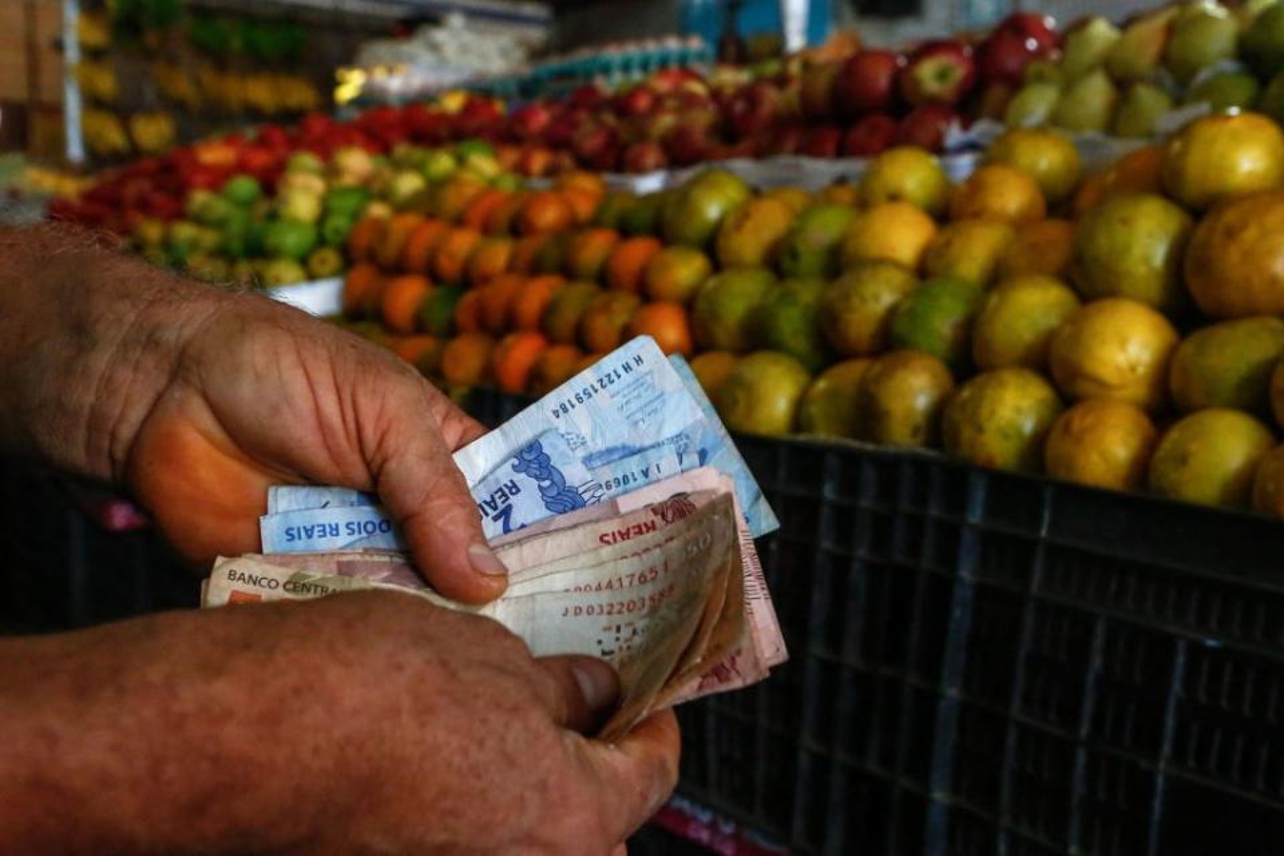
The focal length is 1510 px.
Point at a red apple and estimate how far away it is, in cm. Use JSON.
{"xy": [938, 74], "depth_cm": 150.4}
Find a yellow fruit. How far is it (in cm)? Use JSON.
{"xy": [1114, 353], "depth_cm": 97.2}
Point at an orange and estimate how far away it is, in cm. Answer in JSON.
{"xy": [1101, 446], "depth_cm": 94.1}
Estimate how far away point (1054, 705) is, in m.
0.84
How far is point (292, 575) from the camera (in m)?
0.72
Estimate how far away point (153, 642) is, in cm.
57.1
